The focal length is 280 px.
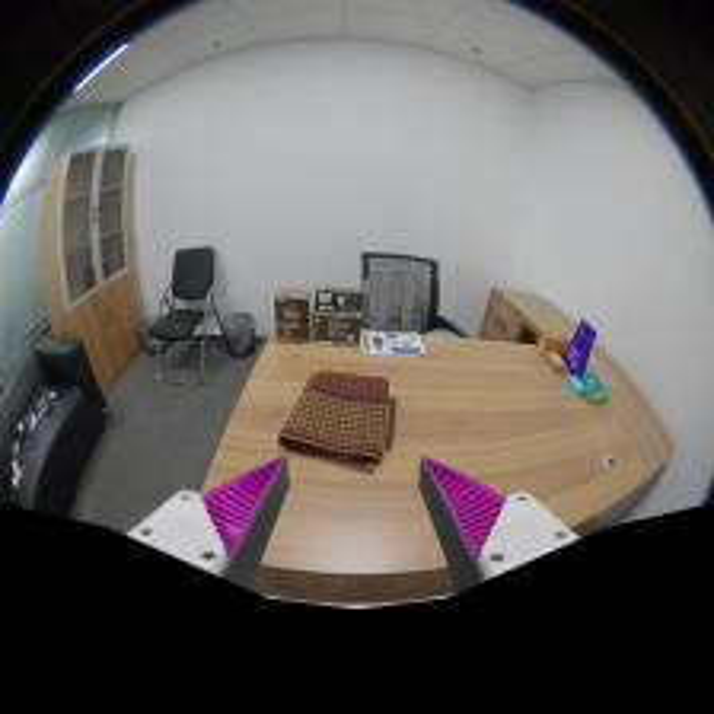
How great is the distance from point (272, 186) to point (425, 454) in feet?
5.911

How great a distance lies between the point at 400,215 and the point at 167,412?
6.507ft

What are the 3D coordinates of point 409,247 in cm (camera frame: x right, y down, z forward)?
(36.2, -75.7, 181.5)

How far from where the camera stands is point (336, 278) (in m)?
1.915

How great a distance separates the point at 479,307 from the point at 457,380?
1585 millimetres

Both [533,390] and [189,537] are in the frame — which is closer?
[189,537]

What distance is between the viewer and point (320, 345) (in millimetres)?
811

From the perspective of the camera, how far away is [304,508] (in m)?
0.391

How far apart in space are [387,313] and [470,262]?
1.072m

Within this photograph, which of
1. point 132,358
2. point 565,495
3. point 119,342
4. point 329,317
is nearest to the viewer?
point 565,495

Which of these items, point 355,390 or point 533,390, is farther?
point 533,390

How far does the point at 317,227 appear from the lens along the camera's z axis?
1.715 metres

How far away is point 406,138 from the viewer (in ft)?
4.558

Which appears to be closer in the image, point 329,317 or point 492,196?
point 329,317

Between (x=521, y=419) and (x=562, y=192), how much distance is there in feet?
5.593

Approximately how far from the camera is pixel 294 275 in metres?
1.885

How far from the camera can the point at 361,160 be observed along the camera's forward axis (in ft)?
4.856

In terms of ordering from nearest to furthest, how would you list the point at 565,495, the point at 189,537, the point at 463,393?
the point at 189,537 < the point at 565,495 < the point at 463,393

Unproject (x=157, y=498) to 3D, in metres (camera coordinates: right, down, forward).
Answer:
(-0.959, 0.686, 0.930)

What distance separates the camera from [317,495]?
1.363 feet

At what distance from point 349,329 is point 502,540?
0.740 meters

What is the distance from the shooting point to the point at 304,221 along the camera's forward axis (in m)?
1.687

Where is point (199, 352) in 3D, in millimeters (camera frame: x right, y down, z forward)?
(-1270, -31, 1985)
